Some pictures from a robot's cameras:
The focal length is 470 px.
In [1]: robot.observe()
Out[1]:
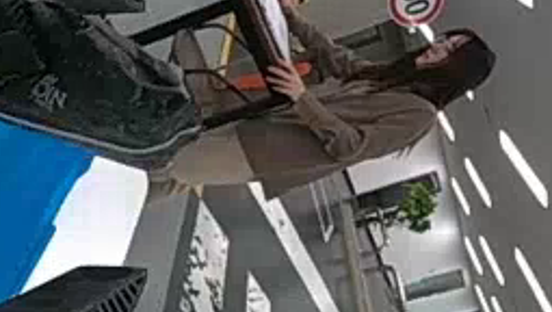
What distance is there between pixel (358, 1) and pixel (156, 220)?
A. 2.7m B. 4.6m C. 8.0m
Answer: B. 4.6m
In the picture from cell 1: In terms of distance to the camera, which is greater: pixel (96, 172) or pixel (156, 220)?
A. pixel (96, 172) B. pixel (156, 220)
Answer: B. pixel (156, 220)
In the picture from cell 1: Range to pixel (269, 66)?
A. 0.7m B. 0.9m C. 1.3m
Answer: C. 1.3m
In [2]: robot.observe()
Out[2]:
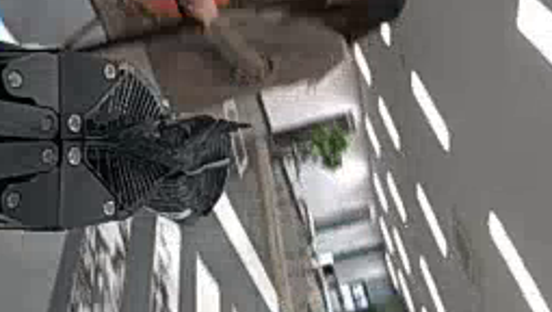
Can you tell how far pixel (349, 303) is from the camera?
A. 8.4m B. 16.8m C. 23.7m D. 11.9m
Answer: A. 8.4m
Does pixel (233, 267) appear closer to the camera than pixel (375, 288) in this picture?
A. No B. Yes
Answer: B. Yes
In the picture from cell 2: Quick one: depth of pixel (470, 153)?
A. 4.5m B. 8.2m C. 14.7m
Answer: A. 4.5m
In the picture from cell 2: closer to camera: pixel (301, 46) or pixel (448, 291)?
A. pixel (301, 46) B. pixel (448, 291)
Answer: A. pixel (301, 46)
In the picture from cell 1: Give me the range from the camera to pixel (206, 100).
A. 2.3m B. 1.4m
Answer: A. 2.3m
